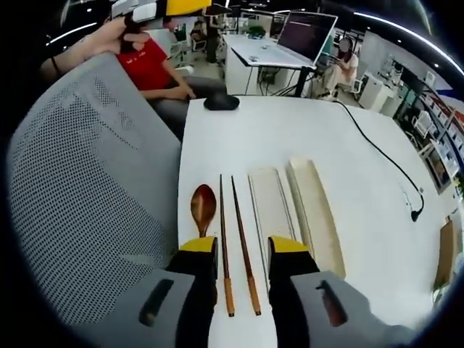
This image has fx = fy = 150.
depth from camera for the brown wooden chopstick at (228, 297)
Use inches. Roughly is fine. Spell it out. six inches
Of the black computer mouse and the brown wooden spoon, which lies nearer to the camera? the brown wooden spoon
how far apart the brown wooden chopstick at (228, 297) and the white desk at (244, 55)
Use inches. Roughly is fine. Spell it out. twenty-six inches
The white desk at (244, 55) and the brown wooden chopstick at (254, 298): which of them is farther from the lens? the white desk
